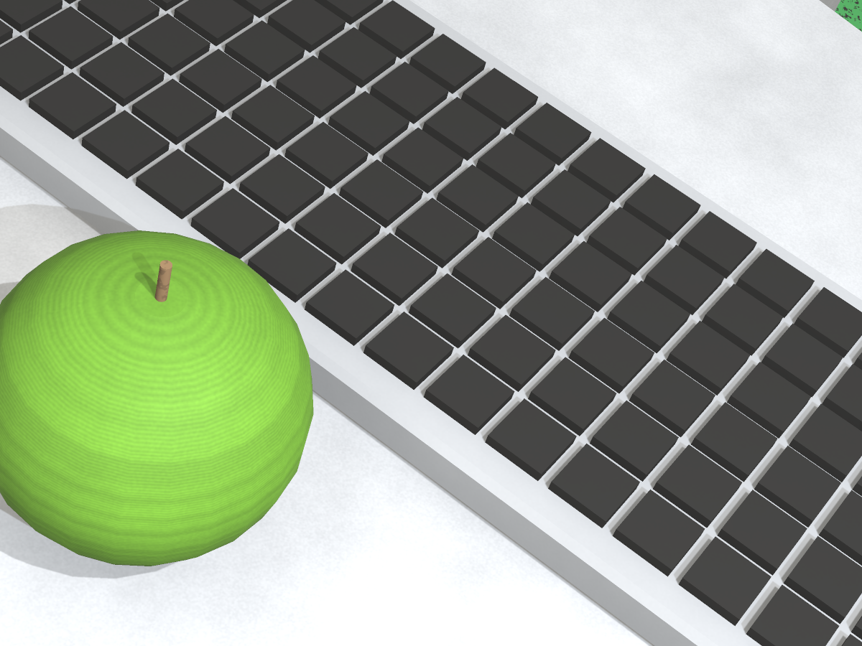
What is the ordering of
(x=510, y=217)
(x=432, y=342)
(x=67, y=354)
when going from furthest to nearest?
(x=510, y=217) > (x=432, y=342) > (x=67, y=354)

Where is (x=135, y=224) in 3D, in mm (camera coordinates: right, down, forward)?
(-75, -25, 445)

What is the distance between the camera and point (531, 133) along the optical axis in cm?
49.4

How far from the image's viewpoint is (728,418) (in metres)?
0.44

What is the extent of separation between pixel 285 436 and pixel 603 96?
0.693 ft

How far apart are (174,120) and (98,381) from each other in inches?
5.29

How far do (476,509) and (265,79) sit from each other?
142 mm

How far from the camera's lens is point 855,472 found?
443mm

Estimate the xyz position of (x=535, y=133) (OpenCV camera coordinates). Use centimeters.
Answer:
(3.0, -5.4, 49.4)

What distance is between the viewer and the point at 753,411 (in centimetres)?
44.4

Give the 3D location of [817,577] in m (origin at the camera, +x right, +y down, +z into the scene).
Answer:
(0.092, 0.060, 0.415)

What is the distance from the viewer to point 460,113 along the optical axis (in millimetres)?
492

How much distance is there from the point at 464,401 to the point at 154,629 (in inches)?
3.68

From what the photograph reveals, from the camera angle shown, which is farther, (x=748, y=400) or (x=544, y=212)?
(x=544, y=212)

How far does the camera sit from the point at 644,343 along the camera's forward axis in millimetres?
454

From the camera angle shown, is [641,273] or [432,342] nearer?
[432,342]

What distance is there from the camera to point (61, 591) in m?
0.39

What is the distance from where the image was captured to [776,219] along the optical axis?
1.702 ft

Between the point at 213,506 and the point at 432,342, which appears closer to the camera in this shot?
the point at 213,506

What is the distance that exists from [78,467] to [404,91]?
0.18 meters

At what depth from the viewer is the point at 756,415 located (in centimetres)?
44.4

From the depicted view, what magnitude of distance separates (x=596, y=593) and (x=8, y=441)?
14.3 centimetres

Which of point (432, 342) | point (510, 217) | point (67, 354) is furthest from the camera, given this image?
point (510, 217)
